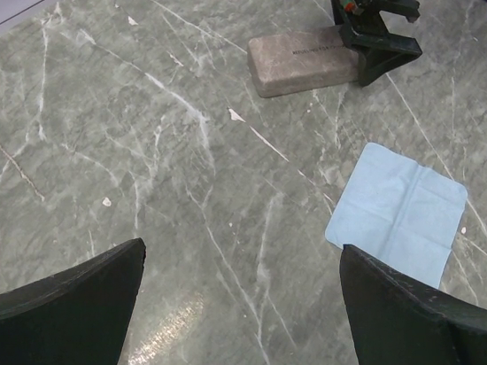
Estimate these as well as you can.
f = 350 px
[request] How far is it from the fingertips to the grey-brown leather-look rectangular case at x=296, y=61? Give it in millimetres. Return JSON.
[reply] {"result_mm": 326}
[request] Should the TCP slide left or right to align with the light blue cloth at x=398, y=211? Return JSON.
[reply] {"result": "right"}
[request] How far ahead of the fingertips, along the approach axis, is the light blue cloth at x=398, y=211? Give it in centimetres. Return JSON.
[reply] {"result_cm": 16.9}
